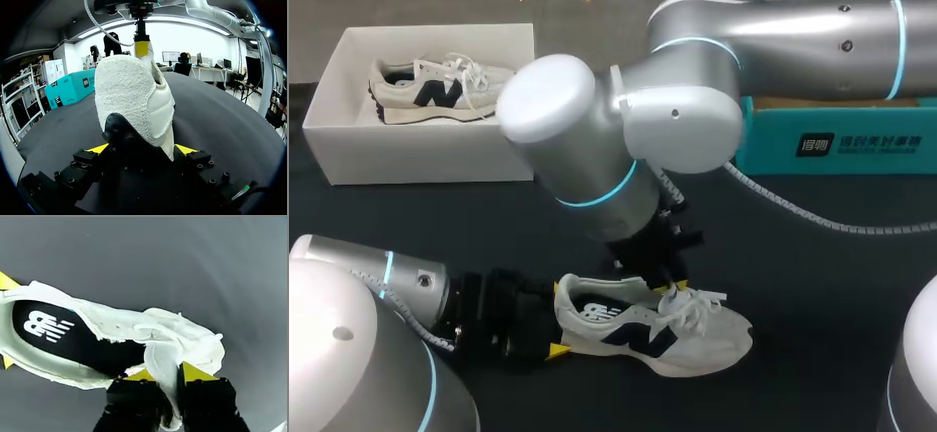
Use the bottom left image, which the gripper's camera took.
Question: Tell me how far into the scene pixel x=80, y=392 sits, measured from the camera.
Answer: 0.230 meters

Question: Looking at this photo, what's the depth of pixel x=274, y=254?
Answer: 0.298 meters

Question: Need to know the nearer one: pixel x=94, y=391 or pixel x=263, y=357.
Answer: pixel x=94, y=391

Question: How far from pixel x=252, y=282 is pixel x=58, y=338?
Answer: 0.336 meters

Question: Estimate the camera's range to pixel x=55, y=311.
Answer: 0.173 meters

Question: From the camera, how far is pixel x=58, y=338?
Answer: 0.181 meters

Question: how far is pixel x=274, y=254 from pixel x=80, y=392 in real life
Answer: 0.478 meters

